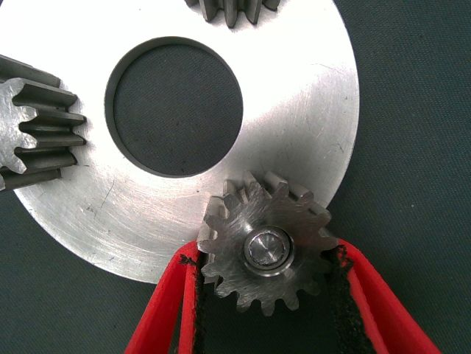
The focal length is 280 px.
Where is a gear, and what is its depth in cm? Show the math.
Position in the image: (263, 237)
Opposite edges: (202, 224), (329, 264)
Span in pixels = √((329 - 202)² + (264 - 224)²) = 133 px
True span ≈ 3.9 cm
Depth = focal length × true span / span in pixels = 280 × 3.9 / 133 = 8.2 cm
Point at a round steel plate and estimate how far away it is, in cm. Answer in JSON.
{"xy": [123, 217], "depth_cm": 10.6}
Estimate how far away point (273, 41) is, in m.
0.100
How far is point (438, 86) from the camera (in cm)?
11.2
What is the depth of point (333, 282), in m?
0.081
